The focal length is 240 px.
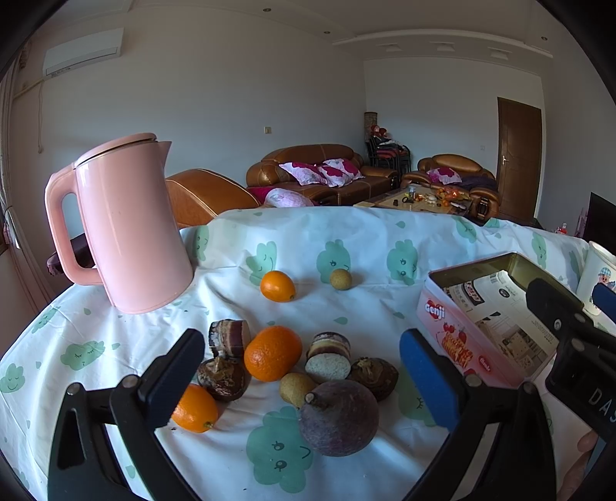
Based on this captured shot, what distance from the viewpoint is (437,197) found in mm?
1821

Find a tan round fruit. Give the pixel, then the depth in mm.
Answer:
(341, 278), 269 mm

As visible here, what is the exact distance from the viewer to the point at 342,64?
2978mm

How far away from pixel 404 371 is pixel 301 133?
10.973ft

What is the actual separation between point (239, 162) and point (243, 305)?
254.5cm

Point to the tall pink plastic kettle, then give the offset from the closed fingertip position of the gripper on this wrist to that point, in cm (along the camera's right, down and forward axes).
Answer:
(127, 227), offset (-19.7, -7.5, 8.3)

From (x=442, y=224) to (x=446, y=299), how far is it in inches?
6.47

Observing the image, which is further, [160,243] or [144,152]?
[160,243]

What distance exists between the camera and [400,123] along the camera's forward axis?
11.655 feet

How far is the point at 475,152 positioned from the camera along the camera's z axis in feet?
9.47

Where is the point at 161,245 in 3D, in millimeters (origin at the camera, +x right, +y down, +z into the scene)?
(-173, -22, 257)

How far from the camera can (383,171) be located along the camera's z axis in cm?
326.8

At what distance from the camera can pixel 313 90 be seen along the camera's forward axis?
281.3 cm

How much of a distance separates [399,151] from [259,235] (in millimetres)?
4067

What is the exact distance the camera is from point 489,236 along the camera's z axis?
27.1 cm

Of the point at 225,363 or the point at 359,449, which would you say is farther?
the point at 225,363

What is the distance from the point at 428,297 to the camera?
0.670 feet

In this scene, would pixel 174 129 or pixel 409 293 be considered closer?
pixel 409 293

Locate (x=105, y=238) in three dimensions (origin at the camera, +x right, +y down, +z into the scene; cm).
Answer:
(-22.9, -3.0, 20.5)
